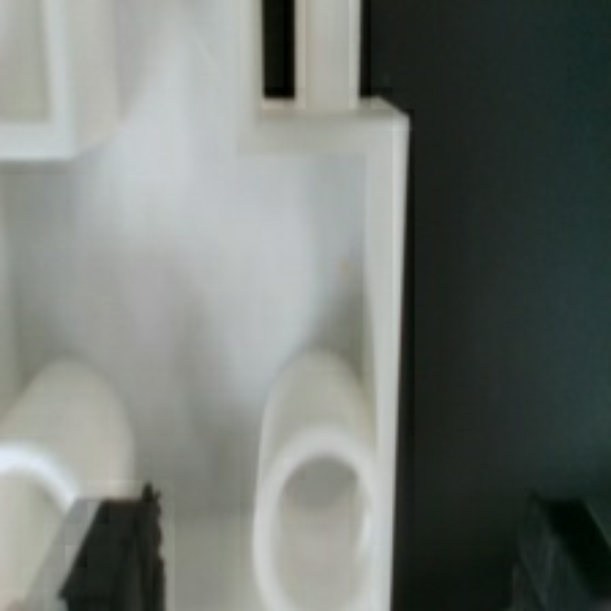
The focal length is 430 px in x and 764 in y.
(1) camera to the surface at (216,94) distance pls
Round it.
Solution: 0.12 metres
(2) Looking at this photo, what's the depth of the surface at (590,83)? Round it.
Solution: 0.12 metres
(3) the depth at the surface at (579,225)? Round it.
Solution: 0.13 metres
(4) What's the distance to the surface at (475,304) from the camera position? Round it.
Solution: 0.13 metres
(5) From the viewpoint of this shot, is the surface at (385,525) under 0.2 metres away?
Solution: yep
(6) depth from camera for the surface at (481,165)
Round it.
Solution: 0.12 metres
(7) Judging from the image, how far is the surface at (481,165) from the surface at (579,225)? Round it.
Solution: 0.03 metres
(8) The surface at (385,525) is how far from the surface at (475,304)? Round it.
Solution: 0.05 metres
